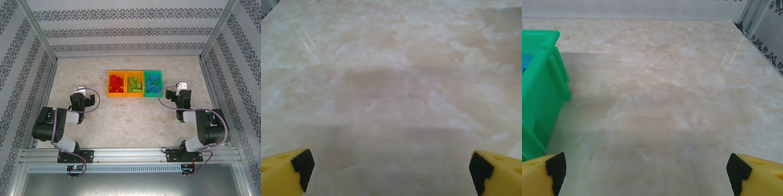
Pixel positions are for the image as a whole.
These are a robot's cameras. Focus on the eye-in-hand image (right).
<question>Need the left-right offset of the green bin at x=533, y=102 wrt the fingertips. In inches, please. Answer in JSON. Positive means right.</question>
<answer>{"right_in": -3.7}</answer>
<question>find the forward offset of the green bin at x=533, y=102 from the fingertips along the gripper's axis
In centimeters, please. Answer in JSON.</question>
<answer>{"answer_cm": 5.8}</answer>
